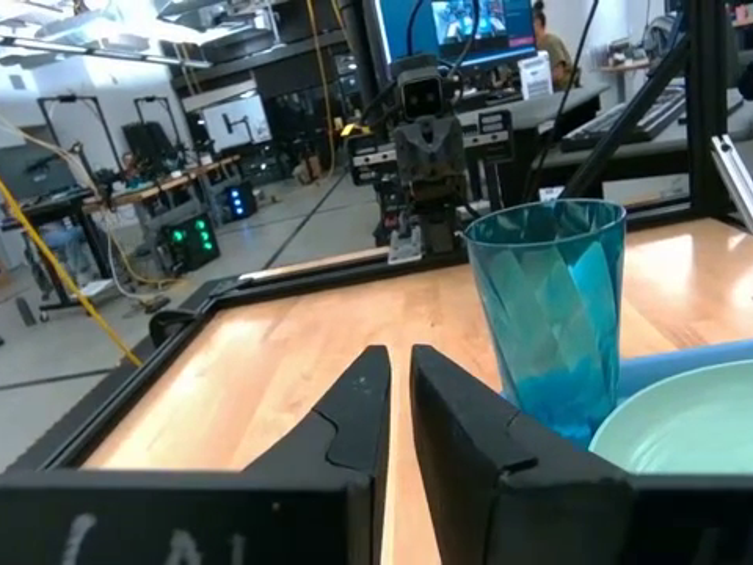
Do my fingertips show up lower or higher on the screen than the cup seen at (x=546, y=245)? Lower.
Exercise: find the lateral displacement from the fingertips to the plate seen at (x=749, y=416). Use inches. 9 in to the right.
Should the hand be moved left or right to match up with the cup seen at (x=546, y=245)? Right.
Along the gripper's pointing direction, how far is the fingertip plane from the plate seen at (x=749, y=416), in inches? 7 in.
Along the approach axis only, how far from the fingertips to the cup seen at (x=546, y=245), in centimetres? 16 cm.
